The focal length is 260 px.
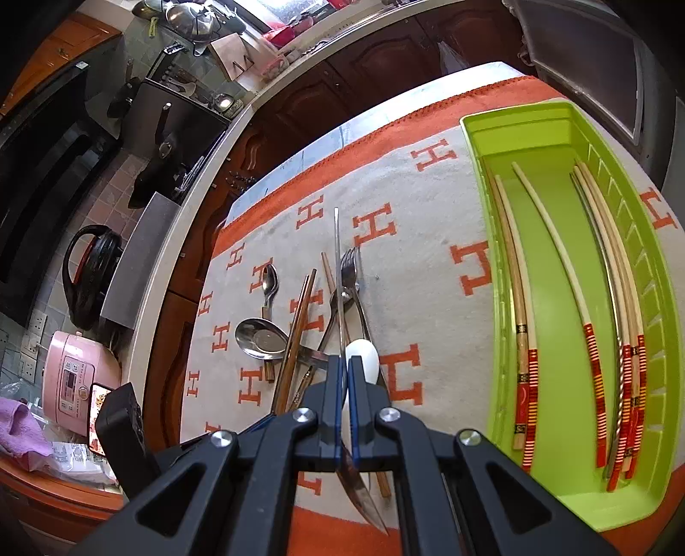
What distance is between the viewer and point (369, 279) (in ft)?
0.757

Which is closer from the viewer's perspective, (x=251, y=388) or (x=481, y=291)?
(x=481, y=291)

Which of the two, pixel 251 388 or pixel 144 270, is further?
pixel 144 270

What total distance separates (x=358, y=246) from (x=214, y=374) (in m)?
0.267

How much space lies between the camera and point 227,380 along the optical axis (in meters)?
0.303

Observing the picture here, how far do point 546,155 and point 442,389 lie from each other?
0.224m

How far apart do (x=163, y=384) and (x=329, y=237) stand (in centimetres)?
45.8

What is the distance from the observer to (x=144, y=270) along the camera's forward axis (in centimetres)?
46.7

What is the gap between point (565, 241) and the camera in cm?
13.3

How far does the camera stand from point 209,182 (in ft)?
1.974

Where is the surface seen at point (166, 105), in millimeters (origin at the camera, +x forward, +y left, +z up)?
(429, 464, 496)

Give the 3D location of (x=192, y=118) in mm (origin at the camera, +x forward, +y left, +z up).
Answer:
(710, 585, 682)

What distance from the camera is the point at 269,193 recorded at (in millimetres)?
442

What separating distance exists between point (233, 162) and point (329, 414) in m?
0.845

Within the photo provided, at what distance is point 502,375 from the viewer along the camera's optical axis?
0.108m

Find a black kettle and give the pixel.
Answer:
(91, 273)

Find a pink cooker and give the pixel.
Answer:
[72, 376]

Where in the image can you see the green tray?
(552, 140)

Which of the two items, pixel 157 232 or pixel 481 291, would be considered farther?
pixel 157 232

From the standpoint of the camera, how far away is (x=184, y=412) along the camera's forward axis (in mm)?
352
